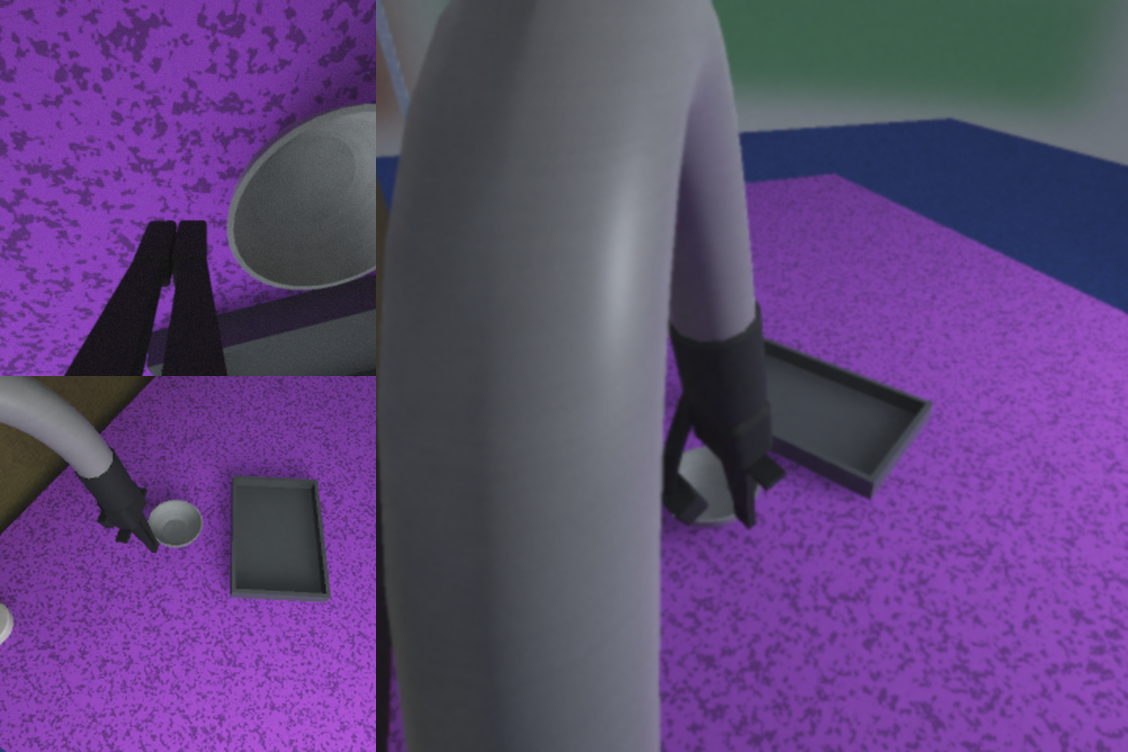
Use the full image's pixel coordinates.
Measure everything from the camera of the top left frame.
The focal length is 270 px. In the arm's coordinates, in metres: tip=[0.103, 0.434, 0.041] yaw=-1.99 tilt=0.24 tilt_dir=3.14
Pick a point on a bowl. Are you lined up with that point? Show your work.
Bowl: pixel (337, 195)
Spot straight below the gripper: (176, 161)
Gap right in the image ≈ 0.096 m
Gap up in the image ≈ -0.028 m
Image right, in the arm's axes = (cos(yaw), sin(yaw)) = (cos(-1.99), sin(-1.99)) = (-0.407, -0.913)
Image up, in the arm's axes = (-sin(yaw), cos(yaw)) = (0.913, -0.407)
Move = gap right * image right + gap up * image up = 0.096 * (-0.407, -0.913) + (-0.028) * (0.913, -0.407) = (-0.065, -0.076) m
New position = tip + move = (0.103, 0.434) + (-0.065, -0.076) = (0.038, 0.358) m
Distance to move = sqrt((-0.065)^2 + (-0.076)^2) = 0.100 m
Lined up (within 0.02 m)? 0.100 >= 0.02, so no
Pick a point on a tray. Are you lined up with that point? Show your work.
Tray: pixel (357, 345)
Spot straight below the gripper: (176, 161)
Gap right in the image ≈ 0.165 m
Gap up in the image ≈ -0.216 m
Image right, in the arm's axes = (cos(yaw), sin(yaw)) = (cos(-1.99), sin(-1.99)) = (-0.407, -0.913)
Image up, in the arm's axes = (-sin(yaw), cos(yaw)) = (0.913, -0.407)
Move = gap right * image right + gap up * image up = 0.165 * (-0.407, -0.913) + (-0.216) * (0.913, -0.407) = (-0.264, -0.063) m
New position = tip + move = (0.103, 0.434) + (-0.264, -0.063) = (-0.161, 0.371) m
Distance to move = sqrt((-0.264)^2 + (-0.063)^2) = 0.271 m
Lined up (within 0.02 m)? 0.271 >= 0.02, so no
